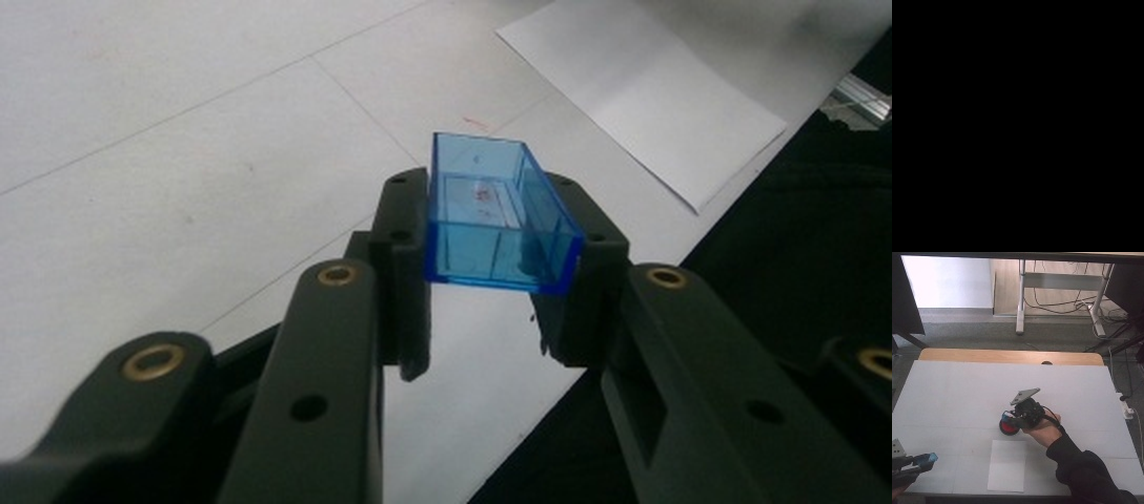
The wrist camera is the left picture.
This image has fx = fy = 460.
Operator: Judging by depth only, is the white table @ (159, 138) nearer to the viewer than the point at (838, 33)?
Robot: yes
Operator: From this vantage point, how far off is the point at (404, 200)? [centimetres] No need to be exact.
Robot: The camera is 11 centimetres from the point at (404, 200).
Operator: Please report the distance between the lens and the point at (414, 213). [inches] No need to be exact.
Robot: It's about 4 inches away.
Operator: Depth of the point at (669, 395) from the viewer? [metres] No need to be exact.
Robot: It's roughly 0.06 metres from the lens.
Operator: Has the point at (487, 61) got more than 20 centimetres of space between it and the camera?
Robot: yes
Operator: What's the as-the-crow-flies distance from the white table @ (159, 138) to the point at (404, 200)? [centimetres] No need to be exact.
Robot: approx 15 centimetres
